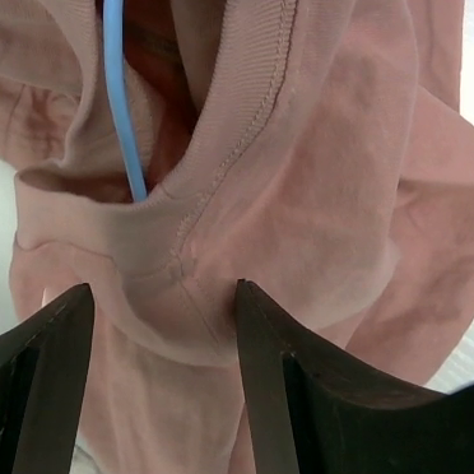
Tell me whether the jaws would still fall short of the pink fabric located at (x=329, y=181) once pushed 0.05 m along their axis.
nope
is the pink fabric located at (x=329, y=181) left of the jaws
nope
